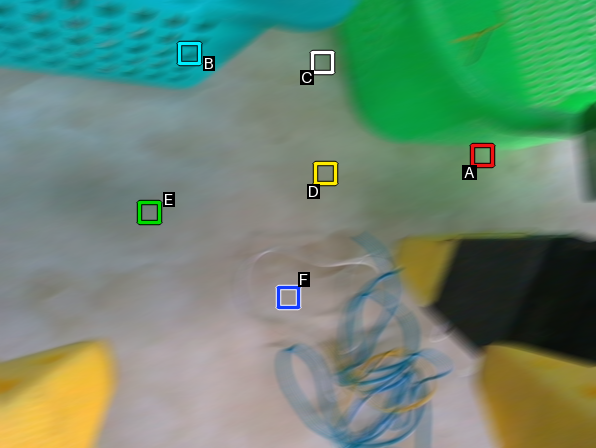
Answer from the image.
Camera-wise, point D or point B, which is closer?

point B

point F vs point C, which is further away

point C

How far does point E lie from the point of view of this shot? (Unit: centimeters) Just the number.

18.2

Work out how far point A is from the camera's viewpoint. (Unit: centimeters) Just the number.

31.1

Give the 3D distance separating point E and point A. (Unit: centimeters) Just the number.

27.2

